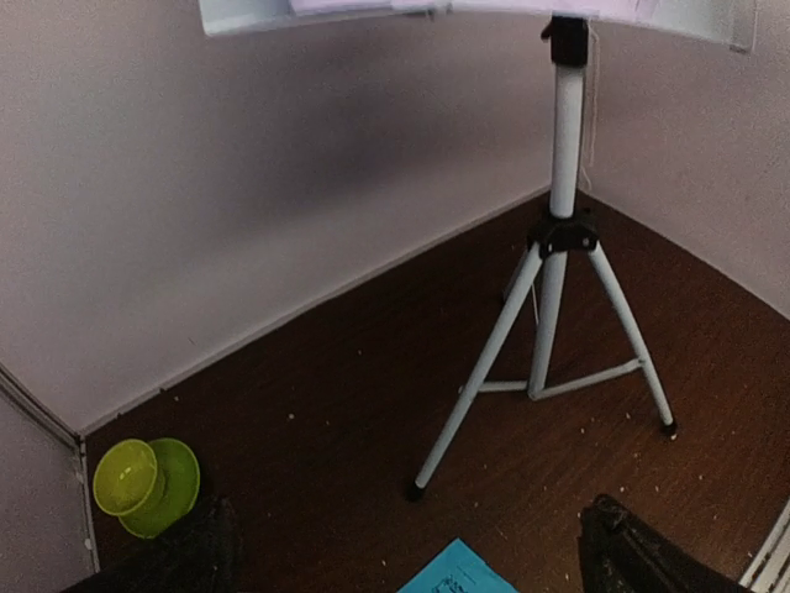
Looking at the gripper, is the thin white rod at x=531, y=268 off to its left or its right? -> I'd say right.
Which side of the fingers is the tripod at x=565, y=229 on, and how far over? Roughly is fine. -> My estimate is 12 centimeters right.
The thin white rod at x=531, y=268: how far in front of the fingers, along the direction the hand points? Roughly is fine. -> It's 24 centimeters.
